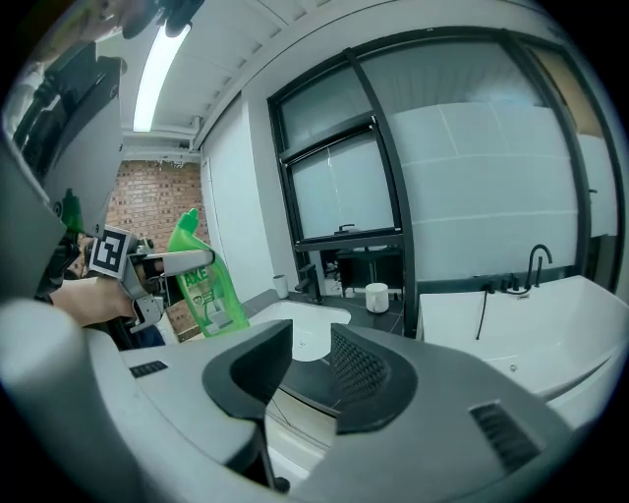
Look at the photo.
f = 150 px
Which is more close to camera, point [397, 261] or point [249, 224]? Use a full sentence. Out of point [397, 261] and point [249, 224], closest to the camera is point [397, 261].
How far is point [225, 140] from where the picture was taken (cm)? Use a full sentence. Along the camera's viewing axis, point [225, 140] is 124.3 cm out.
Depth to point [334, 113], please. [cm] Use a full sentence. The estimated depth of point [334, 113] from the camera is 97.3 cm.
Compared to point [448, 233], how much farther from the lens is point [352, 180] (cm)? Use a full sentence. The extra depth of point [352, 180] over point [448, 233] is 26.1 cm.
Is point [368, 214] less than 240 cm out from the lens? yes
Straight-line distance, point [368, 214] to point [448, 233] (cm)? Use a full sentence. A straight line from point [368, 214] to point [448, 233] would be 56.8 cm long.
